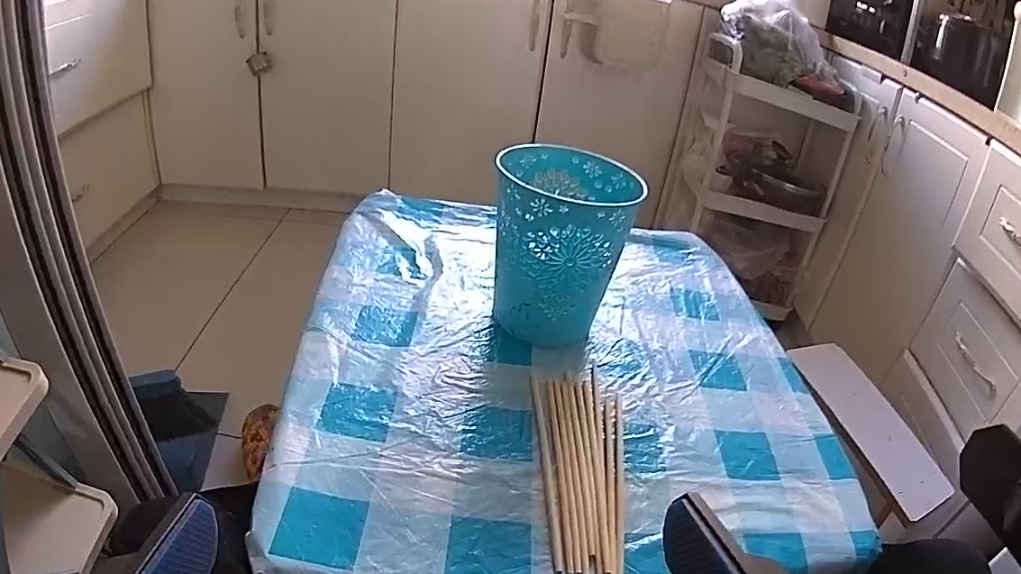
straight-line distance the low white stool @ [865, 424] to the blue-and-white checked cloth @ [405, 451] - 75.6 centimetres.
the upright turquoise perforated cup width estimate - 11.2 centimetres.
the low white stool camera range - 68.0 centimetres.
